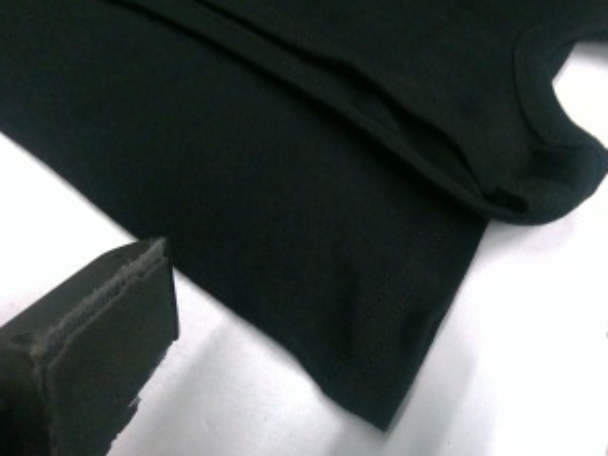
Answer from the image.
- farther from lens, the spot at pixel <11, 111> or the spot at pixel <296, 413>: The spot at pixel <11, 111>
- lens-to-spot at pixel <87, 126> distance: 142 mm
- the spot at pixel <442, 413> distance from lens: 119 mm
- estimated depth of the spot at pixel <222, 255>: 130 mm
- the spot at pixel <422, 331> observed depth: 128 mm
- depth to the spot at pixel <594, 428>: 124 mm
